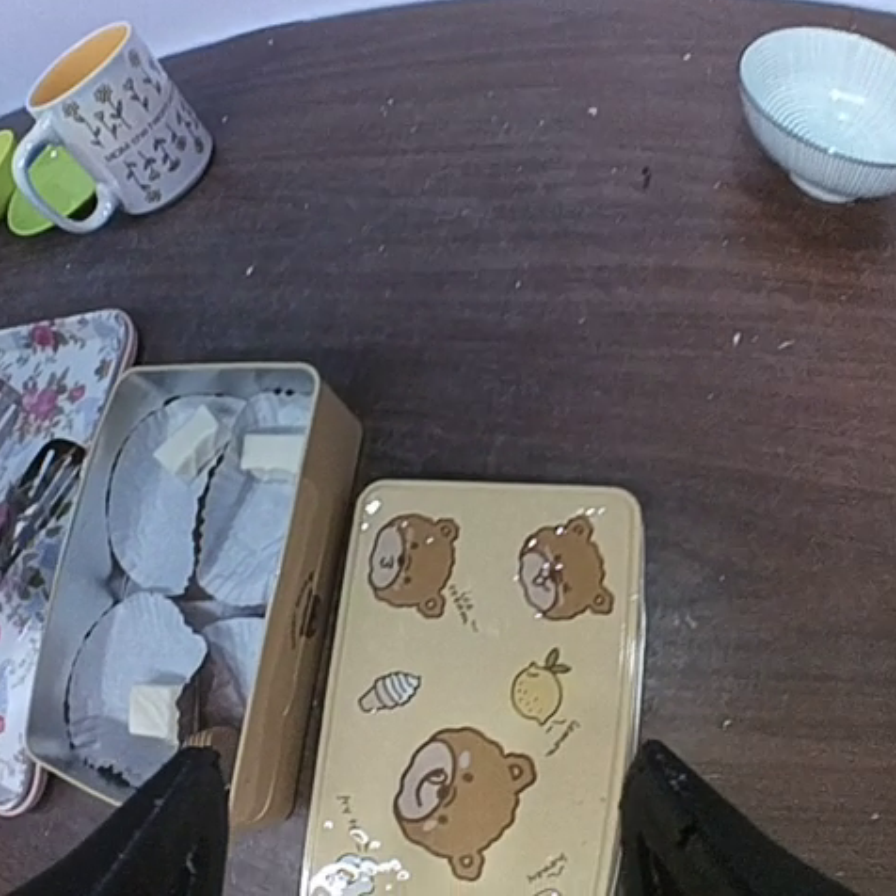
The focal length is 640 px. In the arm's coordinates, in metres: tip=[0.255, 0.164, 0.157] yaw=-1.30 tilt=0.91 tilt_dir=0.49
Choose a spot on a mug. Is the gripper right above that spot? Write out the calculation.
Mug: at (106, 104)
Going straight down, the gripper lands at: (526, 754)
Offset right in the image ~ -0.203 m
Offset up in the image ~ 0.342 m
Image right, in the arm's axes = (cos(yaw), sin(yaw)) = (cos(-1.30), sin(-1.30)) = (0.267, -0.964)
Image up, in the arm's axes = (-sin(yaw), cos(yaw)) = (0.964, 0.267)
Move = offset right * image right + offset up * image up = -0.203 * (0.267, -0.964) + 0.342 * (0.964, 0.267) = (0.275, 0.287) m
Goal = tip + move = (0.255, 0.164) + (0.275, 0.287) = (0.530, 0.451) m
Distance to move = sqrt(0.275**2 + 0.287**2) = 0.397 m
Lined up (within 0.02 m)? 0.397 >= 0.02, so no
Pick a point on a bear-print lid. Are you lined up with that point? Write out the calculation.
Bear-print lid: at (482, 721)
Going straight down, the gripper lands at: (526, 754)
Offset right in the image ~ -0.015 m
Offset up in the image ~ 0.013 m
Image right, in the arm's axes = (cos(yaw), sin(yaw)) = (cos(-1.30), sin(-1.30)) = (0.267, -0.964)
Image up, in the arm's axes = (-sin(yaw), cos(yaw)) = (0.964, 0.267)
Move = offset right * image right + offset up * image up = -0.015 * (0.267, -0.964) + 0.013 * (0.964, 0.267) = (0.009, 0.018) m
Goal = tip + move = (0.255, 0.164) + (0.009, 0.018) = (0.264, 0.182) m
Distance to move = sqrt(0.009**2 + 0.018**2) = 0.02012 m
Lined up (within 0.02 m)? 0.02012 >= 0.02, so no
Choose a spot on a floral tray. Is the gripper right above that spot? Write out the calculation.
Floral tray: at (64, 364)
Going straight down, the gripper lands at: (526, 754)
Offset right in the image ~ -0.273 m
Offset up in the image ~ 0.222 m
Image right, in the arm's axes = (cos(yaw), sin(yaw)) = (cos(-1.30), sin(-1.30)) = (0.267, -0.964)
Image up, in the arm's axes = (-sin(yaw), cos(yaw)) = (0.964, 0.267)
Move = offset right * image right + offset up * image up = -0.273 * (0.267, -0.964) + 0.222 * (0.964, 0.267) = (0.141, 0.322) m
Goal = tip + move = (0.255, 0.164) + (0.141, 0.322) = (0.396, 0.486) m
Distance to move = sqrt(0.141**2 + 0.322**2) = 0.352 m
Lined up (within 0.02 m)? 0.352 >= 0.02, so no
